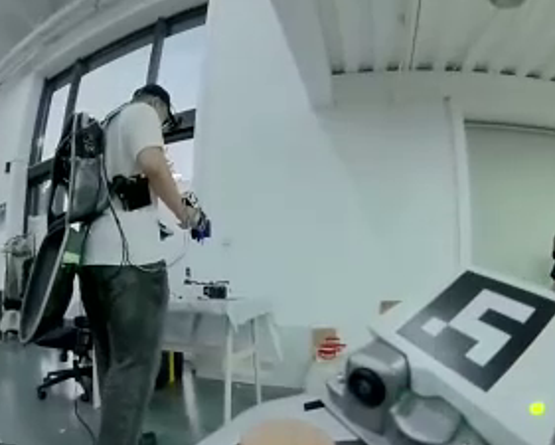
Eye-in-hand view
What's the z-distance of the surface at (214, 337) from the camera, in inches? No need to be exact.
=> 67 inches
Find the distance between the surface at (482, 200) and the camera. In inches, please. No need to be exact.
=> 93 inches
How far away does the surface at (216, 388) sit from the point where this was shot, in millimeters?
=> 2161 millimeters
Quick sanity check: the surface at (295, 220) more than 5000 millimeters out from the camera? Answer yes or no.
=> no
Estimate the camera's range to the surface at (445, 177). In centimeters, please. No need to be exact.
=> 238 centimeters
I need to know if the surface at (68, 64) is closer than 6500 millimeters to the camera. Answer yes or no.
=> yes
